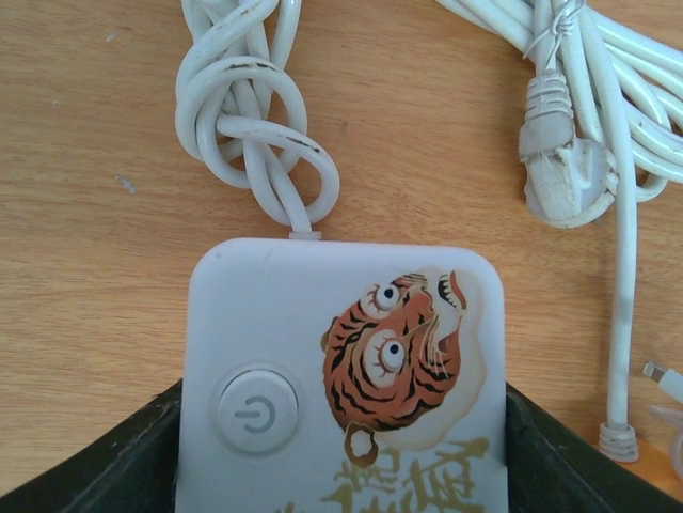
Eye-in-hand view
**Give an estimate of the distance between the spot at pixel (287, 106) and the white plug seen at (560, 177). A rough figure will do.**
About 0.10 m apart.

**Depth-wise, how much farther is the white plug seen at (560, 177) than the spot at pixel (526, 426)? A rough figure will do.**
The white plug seen at (560, 177) sits 0.08 m further back.

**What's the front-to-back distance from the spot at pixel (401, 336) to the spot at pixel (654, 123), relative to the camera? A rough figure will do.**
0.09 m, approximately.

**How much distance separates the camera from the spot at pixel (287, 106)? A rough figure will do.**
Looks like 0.15 m.

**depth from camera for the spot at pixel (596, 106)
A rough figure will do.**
Close to 0.16 m.

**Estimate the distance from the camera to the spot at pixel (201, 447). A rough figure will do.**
The depth is 0.07 m.

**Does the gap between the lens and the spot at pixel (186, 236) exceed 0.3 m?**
no

